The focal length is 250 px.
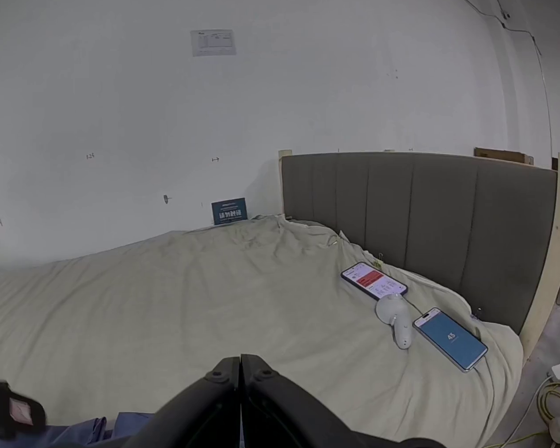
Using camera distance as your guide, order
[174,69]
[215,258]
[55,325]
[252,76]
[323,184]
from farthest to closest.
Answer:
[252,76]
[174,69]
[323,184]
[215,258]
[55,325]

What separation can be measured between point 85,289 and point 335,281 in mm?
729

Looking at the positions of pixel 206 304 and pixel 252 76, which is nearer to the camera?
pixel 206 304

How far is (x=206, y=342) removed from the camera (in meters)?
0.41

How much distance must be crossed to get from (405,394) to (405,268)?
13.80 inches

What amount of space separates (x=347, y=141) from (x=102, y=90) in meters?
1.39

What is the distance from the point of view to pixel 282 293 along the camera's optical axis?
56.3 centimetres

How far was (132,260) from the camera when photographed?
81.4 cm

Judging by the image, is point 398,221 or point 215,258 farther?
point 215,258

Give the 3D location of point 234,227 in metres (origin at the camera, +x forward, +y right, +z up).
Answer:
(1.136, -0.209, -0.014)

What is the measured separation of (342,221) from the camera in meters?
0.82

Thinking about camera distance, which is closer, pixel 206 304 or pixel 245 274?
pixel 206 304

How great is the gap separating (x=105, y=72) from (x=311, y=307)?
52.18 inches

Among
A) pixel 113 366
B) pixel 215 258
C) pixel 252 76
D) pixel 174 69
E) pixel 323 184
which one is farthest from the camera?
pixel 252 76

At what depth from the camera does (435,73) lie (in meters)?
1.75

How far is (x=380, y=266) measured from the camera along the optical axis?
23.91 inches

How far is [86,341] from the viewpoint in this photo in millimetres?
378

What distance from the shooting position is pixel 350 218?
2.546 ft

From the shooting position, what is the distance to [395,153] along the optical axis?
578 millimetres

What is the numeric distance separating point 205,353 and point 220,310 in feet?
0.42

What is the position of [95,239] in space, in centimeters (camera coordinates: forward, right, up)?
(101.2, -90.5, -5.7)

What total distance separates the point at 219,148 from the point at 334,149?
0.69 meters

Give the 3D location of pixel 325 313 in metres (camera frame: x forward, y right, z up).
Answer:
(0.485, 0.095, -0.178)
